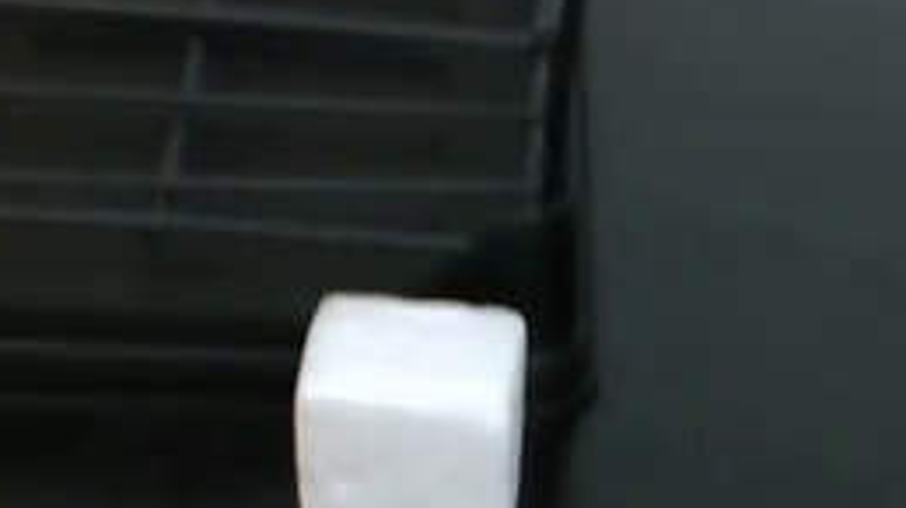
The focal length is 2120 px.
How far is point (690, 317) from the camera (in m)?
0.418
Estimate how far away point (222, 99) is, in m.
0.435
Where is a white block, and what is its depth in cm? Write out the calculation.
Pixel: (411, 390)
Edges: (296, 416), (519, 437)
Size in the image = sqrt((519 - 296)**2 + (437 - 416)**2) = 224 px
Physical size ~ 3.6 cm
Depth = focal length * physical size / size in the image = 2120 * 3.6 / 224 = 34.1 cm
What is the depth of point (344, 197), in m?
0.424
